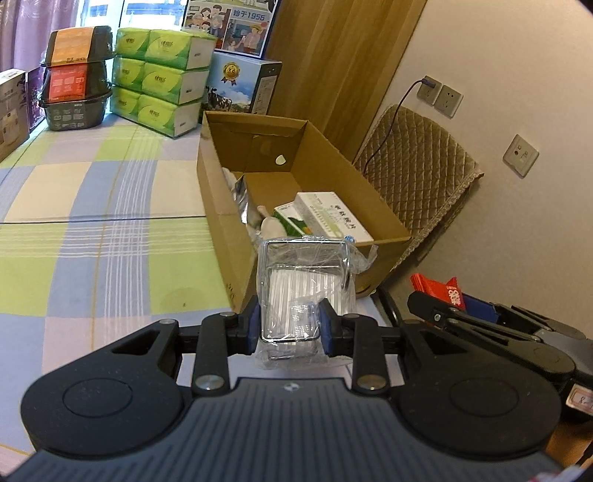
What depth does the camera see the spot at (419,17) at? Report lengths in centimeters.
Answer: 68.6 centimeters
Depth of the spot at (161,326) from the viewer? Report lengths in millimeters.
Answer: 86 millimeters
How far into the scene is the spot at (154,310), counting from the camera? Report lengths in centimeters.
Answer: 29.6 centimeters
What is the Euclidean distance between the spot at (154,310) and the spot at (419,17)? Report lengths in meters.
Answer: 1.148 meters
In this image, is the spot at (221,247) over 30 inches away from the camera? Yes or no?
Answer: no
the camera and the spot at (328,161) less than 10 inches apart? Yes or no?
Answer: no
